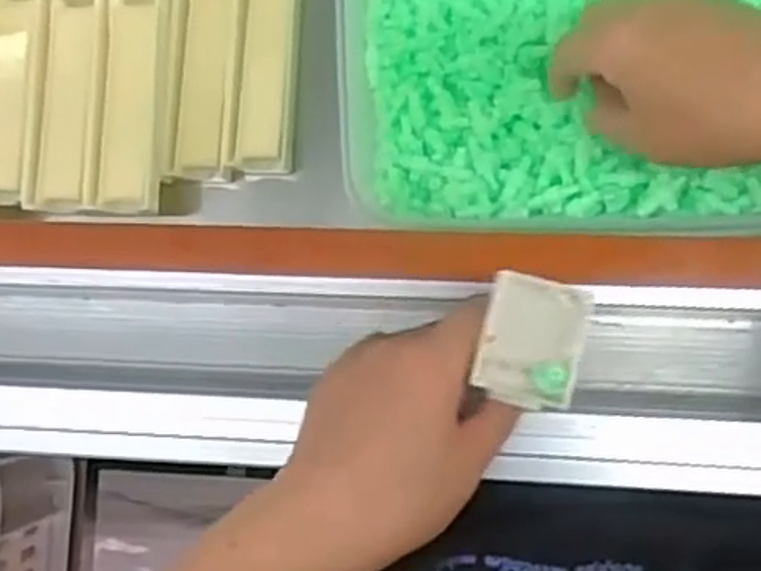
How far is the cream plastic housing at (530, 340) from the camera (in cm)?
32.2
